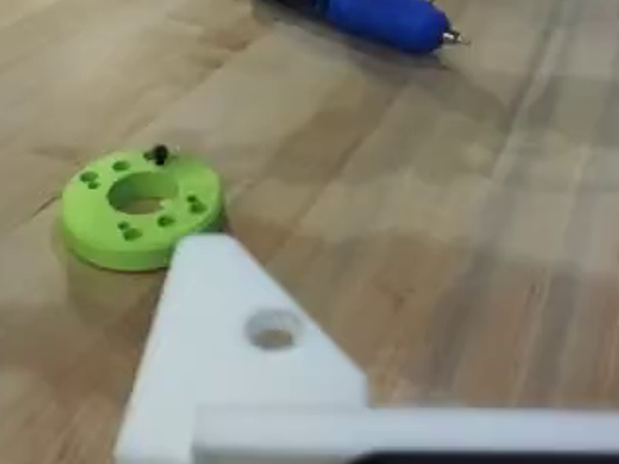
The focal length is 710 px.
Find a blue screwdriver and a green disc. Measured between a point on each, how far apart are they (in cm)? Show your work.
Blue screwdriver: at (381, 14), depth ~ 58.4 cm
Green disc: at (143, 201), depth ~ 41.6 cm
Gap in the image plane ~ 20.3 cm
Depth gap = 58.4 - 41.6 = 16.8 cm
Total distance = sqrt(gap in the image plane**2 + depth gap**2) = sqrt(20.3**2 + 16.8**2) = 26.4 cm
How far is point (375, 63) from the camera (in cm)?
58.4
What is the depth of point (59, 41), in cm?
56.7
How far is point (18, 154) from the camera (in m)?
0.448
